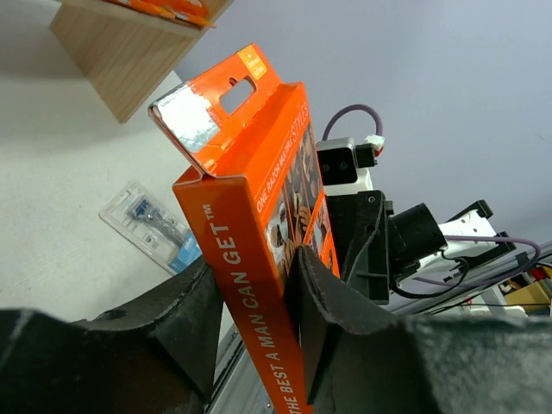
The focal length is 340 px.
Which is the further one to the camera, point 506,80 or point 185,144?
point 506,80

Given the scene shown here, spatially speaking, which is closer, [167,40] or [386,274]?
[386,274]

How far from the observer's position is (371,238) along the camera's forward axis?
11.04 inches

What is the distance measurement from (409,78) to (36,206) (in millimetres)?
714

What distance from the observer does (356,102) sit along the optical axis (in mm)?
768

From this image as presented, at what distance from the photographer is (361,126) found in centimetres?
78.4

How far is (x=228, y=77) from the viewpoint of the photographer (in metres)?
0.124

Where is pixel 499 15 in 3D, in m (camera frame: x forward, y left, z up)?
(0.641, -0.431, 0.373)

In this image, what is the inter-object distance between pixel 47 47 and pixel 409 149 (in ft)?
2.379

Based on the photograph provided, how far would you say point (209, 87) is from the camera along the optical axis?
110 millimetres

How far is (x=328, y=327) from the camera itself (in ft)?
0.205

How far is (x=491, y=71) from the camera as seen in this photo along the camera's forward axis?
674mm

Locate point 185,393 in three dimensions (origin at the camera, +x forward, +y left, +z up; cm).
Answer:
(8.2, 2.1, -4.4)

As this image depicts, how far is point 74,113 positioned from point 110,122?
5.8cm

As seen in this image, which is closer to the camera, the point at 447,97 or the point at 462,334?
the point at 462,334

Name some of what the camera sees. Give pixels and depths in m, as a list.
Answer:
- orange box (247, 180): 0.098 m

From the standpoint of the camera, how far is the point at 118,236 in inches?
17.96

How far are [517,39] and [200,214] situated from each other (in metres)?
0.805
